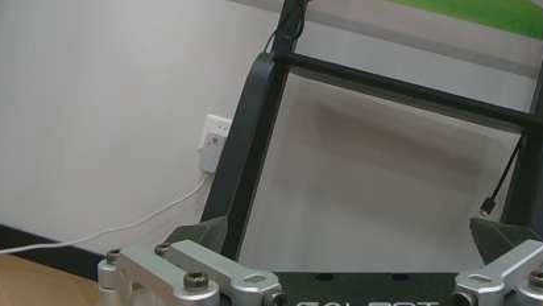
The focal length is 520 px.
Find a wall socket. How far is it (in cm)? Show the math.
Location: (212, 135)
Opposite edges: (203, 172), (219, 116)
Size in pixels = sqrt((219 - 203)**2 + (172 - 116)**2) = 58 px
Physical size ~ 12.8 cm
Depth = focal length * physical size / size in pixels = 520 * 12.8 / 58 = 114.8 cm
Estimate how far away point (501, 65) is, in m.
1.117
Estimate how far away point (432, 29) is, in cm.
112.8
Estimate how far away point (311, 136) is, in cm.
114.5
